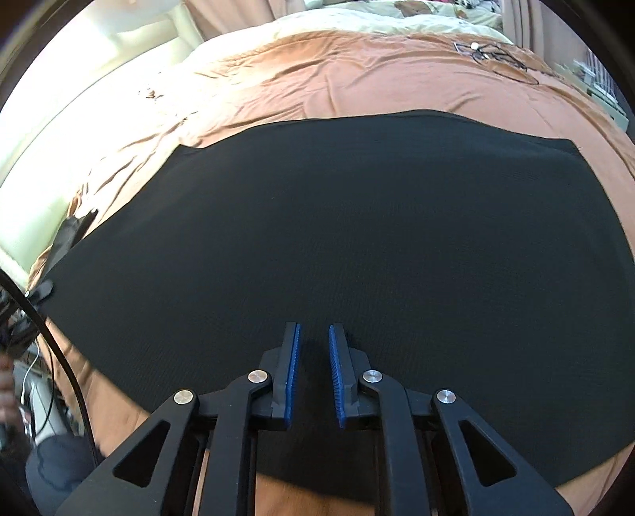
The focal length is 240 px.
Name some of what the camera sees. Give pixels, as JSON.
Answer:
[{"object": "black knit garment", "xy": [357, 218]}, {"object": "orange bed cover", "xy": [357, 71]}]

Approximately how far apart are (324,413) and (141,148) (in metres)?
0.788

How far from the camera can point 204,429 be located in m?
0.064

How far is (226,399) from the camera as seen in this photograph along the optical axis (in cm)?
6.9

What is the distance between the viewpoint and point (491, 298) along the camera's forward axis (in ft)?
0.371

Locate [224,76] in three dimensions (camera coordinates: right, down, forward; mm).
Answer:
(-318, -695, 666)

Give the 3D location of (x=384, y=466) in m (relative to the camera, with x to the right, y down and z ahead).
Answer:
(0.018, 0.048, 0.044)

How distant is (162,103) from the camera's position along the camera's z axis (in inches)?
24.98

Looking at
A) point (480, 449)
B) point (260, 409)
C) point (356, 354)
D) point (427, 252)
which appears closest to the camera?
point (480, 449)

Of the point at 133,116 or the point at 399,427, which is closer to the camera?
the point at 399,427

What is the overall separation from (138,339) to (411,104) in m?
0.397

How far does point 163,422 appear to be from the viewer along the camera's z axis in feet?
0.182

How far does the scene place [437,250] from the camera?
13.2 centimetres

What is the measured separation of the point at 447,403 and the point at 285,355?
0.208 feet

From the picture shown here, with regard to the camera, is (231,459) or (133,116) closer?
(231,459)

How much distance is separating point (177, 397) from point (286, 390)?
38 mm

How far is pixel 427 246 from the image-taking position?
135 mm

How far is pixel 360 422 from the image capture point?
0.066 m
